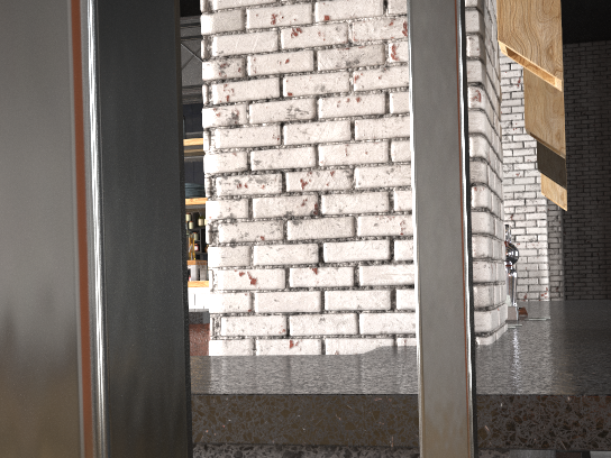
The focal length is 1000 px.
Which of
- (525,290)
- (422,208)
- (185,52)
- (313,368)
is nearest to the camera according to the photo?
(422,208)

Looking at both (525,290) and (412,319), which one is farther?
(525,290)

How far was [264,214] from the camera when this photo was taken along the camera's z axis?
114 inches

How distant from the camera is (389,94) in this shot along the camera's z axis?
2.83 metres

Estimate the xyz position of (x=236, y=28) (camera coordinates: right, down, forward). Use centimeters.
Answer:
(-20, -59, 295)

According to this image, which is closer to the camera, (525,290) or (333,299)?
(333,299)

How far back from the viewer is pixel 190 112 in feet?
45.2

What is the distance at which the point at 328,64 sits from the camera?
2.87 m

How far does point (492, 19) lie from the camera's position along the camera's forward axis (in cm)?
321

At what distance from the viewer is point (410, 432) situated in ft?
5.24

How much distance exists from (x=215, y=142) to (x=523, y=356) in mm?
1151

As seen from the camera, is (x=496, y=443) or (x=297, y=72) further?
(x=297, y=72)

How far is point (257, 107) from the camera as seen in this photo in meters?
2.92

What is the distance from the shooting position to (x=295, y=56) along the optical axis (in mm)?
2888

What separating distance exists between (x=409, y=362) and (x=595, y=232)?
47.9ft

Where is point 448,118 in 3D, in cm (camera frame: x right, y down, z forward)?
(10, -8, 72)

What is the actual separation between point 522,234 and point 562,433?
8.26 m

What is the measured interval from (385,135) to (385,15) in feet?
1.10

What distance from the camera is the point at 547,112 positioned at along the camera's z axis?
3.35m

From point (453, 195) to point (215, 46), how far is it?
2332 millimetres

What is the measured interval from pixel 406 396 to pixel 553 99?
1987 millimetres

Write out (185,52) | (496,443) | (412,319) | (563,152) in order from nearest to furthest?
(496,443) < (412,319) < (563,152) < (185,52)

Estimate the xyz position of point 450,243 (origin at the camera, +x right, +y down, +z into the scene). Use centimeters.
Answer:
(10, 1, 71)
